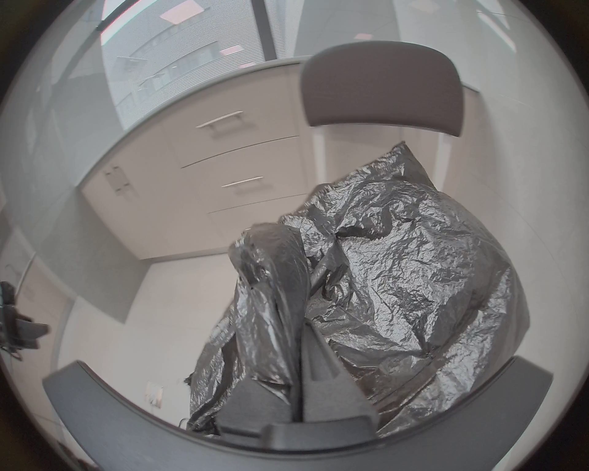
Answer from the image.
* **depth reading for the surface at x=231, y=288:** 74.8 centimeters
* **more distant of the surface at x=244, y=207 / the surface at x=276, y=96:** the surface at x=244, y=207
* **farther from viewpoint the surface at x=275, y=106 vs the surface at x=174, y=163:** the surface at x=174, y=163
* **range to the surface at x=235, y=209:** 64.9 centimeters
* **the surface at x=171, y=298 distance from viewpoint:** 74.2 centimeters
